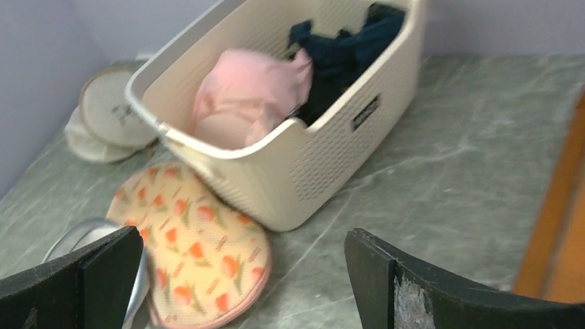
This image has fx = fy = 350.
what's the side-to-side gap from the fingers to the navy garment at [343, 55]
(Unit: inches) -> It comes to 5.1 in right.
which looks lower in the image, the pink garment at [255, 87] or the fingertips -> The fingertips are lower in the image.
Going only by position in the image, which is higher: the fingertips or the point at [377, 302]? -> In the image, the fingertips appear higher than the point at [377, 302].
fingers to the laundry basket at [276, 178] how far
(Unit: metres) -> The gap is 0.235 m.
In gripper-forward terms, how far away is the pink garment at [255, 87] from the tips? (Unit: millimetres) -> Estimated 345 mm.
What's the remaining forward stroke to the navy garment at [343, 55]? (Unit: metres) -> The navy garment at [343, 55] is 0.392 m ahead.
